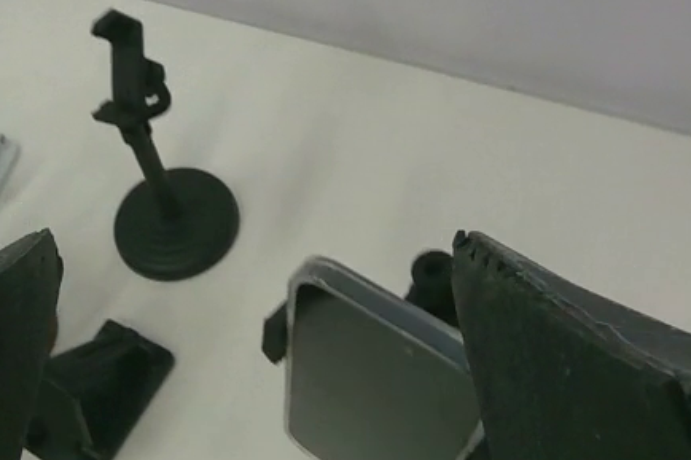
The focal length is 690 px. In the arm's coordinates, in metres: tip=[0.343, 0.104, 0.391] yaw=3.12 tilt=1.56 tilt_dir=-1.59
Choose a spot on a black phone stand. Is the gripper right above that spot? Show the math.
Black phone stand: pixel (102, 379)
Spot straight below the gripper: below the picture
Error right in the picture ~ -0.153 m
Error up in the picture ~ 0.108 m
Picture right, in the arm's axes = (cos(yaw), sin(yaw)) = (cos(3.12), sin(3.12)) = (-1.000, 0.022)
Picture up, in the arm's axes = (-sin(yaw), cos(yaw)) = (-0.022, -1.000)
Move = error right * picture right + error up * picture up = -0.153 * (-1.000, 0.022) + 0.108 * (-0.022, -1.000) = (0.151, -0.111) m
New position = tip + move = (0.343, 0.104) + (0.151, -0.111) = (0.494, -0.007) m
Distance to move = sqrt(0.151**2 + (-0.111)**2) = 0.187 m
Lined up (within 0.02 m)? 0.187 >= 0.02, so no
